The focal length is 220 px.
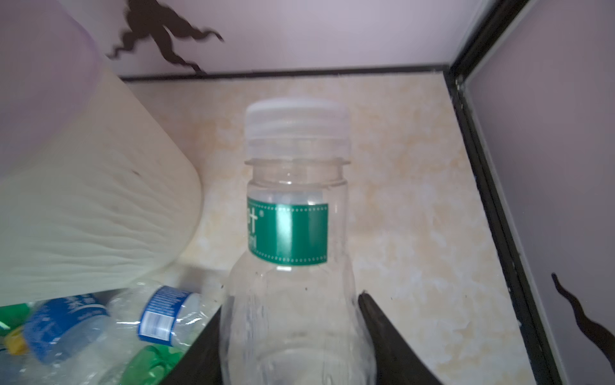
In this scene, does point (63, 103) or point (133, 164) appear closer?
point (63, 103)

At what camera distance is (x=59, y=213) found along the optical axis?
0.151 metres

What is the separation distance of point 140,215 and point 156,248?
0.216ft

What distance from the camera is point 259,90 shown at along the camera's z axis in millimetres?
432

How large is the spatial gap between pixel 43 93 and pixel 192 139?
282 mm

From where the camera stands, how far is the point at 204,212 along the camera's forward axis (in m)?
0.347

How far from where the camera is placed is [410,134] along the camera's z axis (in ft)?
1.246

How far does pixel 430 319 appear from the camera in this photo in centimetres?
28.2

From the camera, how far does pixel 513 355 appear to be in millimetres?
264

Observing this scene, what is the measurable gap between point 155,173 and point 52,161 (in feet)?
0.327

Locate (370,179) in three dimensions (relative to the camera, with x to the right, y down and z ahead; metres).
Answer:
(0.118, -0.005, 0.354)

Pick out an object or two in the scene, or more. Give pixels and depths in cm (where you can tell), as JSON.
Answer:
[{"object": "clear bottle", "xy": [292, 206]}, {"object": "bin wall", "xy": [84, 199], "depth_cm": 16.3}]

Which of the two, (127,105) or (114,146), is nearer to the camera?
(114,146)

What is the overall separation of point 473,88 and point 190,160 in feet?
1.886

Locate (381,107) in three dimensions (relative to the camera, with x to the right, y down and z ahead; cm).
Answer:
(15.6, -13.3, 40.4)

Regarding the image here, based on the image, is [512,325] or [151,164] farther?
[512,325]

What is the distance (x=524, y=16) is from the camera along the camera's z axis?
34.1 cm

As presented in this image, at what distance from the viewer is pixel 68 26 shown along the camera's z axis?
0.146 metres
